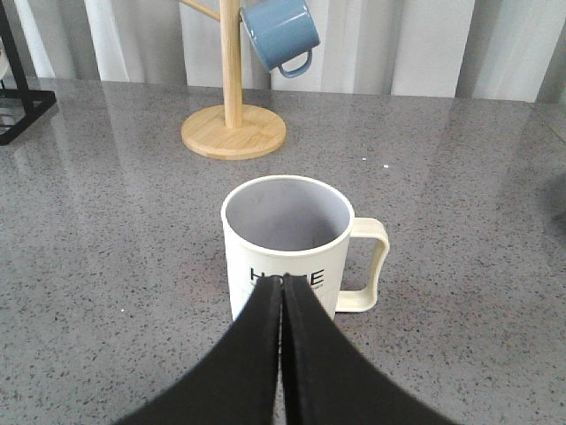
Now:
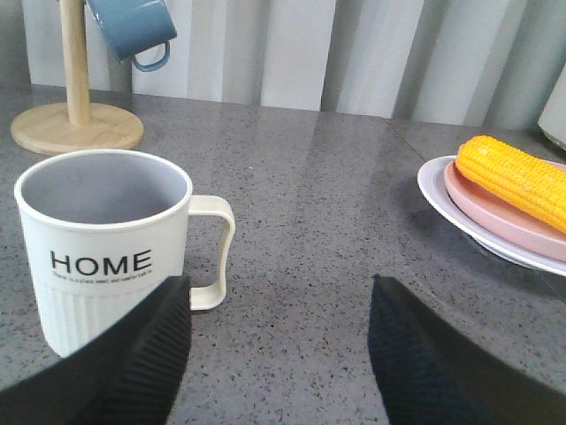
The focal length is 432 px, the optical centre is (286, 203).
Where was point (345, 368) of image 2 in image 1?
[489, 378]
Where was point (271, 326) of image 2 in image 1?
[416, 331]
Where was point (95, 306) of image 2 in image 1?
hidden
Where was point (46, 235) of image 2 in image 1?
[248, 256]
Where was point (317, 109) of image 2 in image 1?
[451, 95]
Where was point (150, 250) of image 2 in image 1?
[323, 270]
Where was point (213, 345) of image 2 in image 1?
[366, 344]
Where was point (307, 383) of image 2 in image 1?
[453, 388]
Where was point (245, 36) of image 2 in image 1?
[379, 28]
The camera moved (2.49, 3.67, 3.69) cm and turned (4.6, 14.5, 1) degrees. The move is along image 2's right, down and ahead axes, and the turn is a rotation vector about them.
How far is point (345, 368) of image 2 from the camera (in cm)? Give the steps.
In image 1: (489, 378)
Lens distortion: small
With the camera's turn undone = (489, 378) rotated by (-4.6, -14.5, -1) degrees = (375, 401)
Shift in y = 401 - 368 = 33 px
Pixels from centre = 401 - 203 = 198 px
Depth = (focal length * move down - pixels from centre * move ahead) / shift = (432 * 3.67 - 198 * 3.69) / 33 = (1585.44 - 730.62) / 33 = 854.82 / 33 = 25.9 cm
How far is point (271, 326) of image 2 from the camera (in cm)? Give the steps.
In image 1: (416, 331)
Lens distortion: small
With the camera's turn undone = (416, 331) rotated by (-4.6, -14.5, -1) degrees = (307, 362)
Shift in x = 307 - 271 = 36 px
Pixels from centre = 307 - 286 = 21 px
Depth = (focal length * move right - pixels from centre * move ahead) / shift = (432 * 2.49 - 21 * 3.69) / 36 = (1075.68 - 77.49) / 36 = 998.19 / 36 = 27.7 cm
